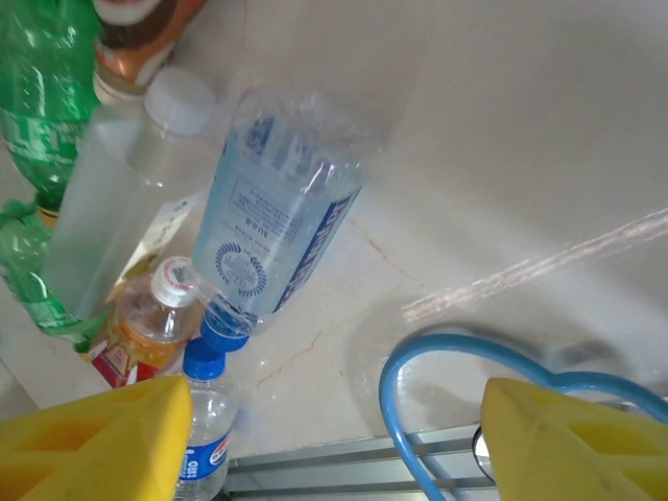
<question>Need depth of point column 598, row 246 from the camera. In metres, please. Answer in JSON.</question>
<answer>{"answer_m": 0.168}</answer>
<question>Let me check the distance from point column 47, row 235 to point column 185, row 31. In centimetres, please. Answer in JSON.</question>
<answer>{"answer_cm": 19.3}</answer>
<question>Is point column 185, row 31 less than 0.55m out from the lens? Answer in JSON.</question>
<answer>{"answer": true}</answer>
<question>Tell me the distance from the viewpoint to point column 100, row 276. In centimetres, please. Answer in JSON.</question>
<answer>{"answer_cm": 26.8}</answer>
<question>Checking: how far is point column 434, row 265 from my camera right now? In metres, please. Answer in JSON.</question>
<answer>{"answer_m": 0.208}</answer>
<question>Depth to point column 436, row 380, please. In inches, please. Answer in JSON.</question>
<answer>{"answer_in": 9.3}</answer>
